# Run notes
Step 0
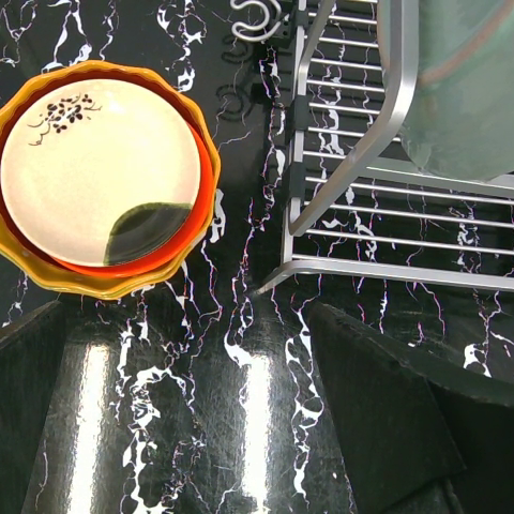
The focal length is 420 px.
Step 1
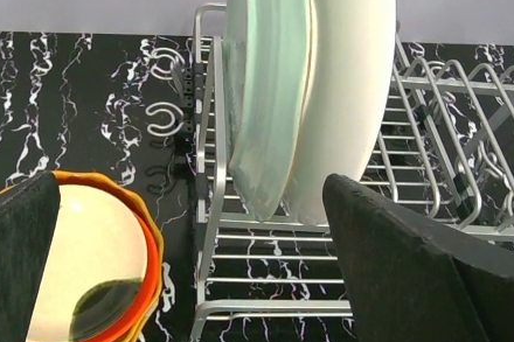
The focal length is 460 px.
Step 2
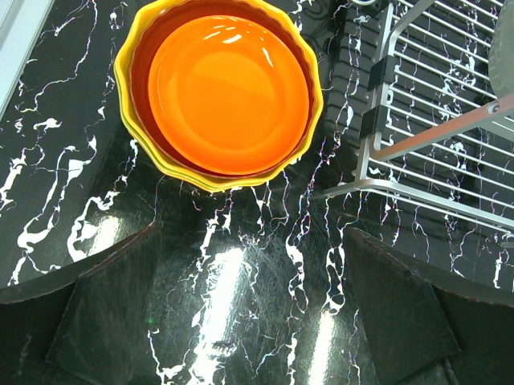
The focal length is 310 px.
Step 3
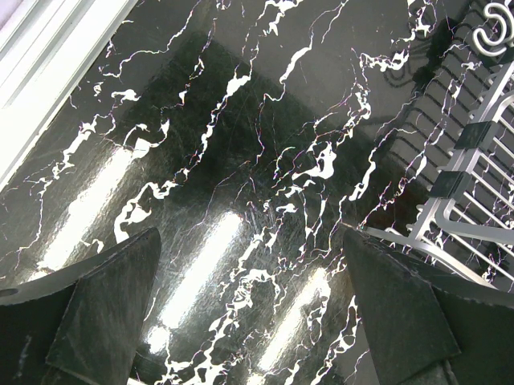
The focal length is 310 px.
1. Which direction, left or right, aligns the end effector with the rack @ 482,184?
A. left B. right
B.
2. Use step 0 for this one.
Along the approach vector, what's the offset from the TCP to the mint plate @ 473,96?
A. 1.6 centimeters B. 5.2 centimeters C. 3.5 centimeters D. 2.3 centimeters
B.
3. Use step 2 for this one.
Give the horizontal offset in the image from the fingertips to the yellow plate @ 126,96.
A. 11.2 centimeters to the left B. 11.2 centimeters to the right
A.
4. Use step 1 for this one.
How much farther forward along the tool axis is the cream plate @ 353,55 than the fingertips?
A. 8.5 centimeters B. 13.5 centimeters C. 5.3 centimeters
A.
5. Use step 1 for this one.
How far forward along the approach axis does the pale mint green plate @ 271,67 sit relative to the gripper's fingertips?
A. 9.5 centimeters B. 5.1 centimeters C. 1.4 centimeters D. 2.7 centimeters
A.
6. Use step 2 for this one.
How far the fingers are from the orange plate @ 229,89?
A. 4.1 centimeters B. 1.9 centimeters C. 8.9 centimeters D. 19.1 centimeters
D.
